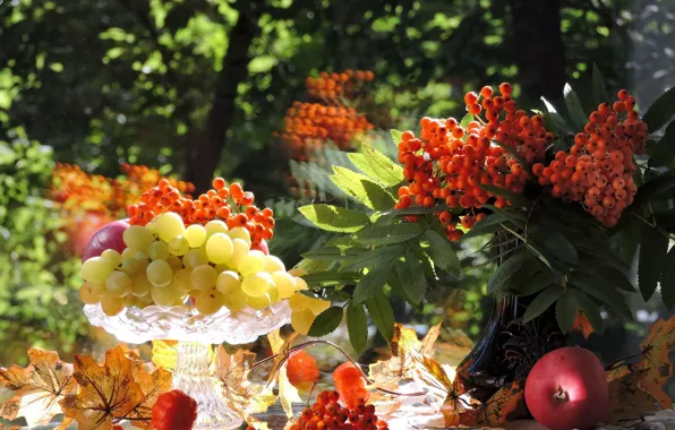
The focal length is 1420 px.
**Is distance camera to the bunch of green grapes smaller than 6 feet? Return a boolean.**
True

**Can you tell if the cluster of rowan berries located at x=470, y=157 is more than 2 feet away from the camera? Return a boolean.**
True

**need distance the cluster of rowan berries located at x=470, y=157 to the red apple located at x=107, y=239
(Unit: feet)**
Approximately 1 foot.

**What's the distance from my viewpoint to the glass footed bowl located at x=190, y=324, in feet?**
4 feet.

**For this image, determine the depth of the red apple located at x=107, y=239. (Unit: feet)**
4 feet.

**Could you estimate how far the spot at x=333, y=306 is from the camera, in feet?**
Estimated at 4 feet.

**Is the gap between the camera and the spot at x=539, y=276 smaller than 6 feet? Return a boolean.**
True

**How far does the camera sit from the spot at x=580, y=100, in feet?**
Approximately 4 feet.

